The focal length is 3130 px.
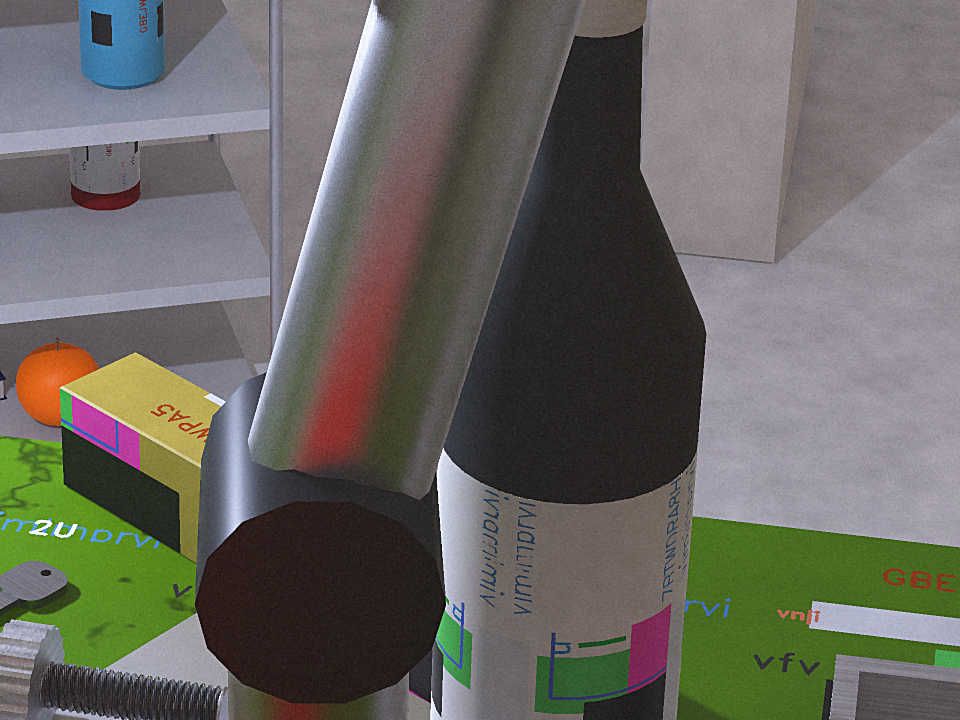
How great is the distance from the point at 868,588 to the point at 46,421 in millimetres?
1394

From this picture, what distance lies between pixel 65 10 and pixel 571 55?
165.3cm

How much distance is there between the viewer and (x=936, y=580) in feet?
3.70

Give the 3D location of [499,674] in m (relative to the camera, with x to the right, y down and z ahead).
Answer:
(0.006, 0.093, 0.921)

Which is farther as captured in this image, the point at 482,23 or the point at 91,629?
the point at 91,629

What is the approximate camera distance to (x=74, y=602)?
109.8cm

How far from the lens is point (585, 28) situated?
83.6 centimetres

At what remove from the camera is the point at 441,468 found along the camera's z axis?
2.998 ft

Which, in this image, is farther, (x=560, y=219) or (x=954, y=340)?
(x=954, y=340)

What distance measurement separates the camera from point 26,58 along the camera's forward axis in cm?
236.8

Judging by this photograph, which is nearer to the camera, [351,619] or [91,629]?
[351,619]

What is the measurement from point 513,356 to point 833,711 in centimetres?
17.5

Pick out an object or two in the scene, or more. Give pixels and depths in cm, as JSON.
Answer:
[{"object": "key", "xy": [31, 586], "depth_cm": 109.9}]

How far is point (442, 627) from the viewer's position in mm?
936

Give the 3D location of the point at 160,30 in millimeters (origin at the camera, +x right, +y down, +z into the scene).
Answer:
(-237, -244, 2318)

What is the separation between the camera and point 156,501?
112.3 centimetres

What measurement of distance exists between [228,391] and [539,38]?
5.945 feet

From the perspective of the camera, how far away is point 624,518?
0.89 m
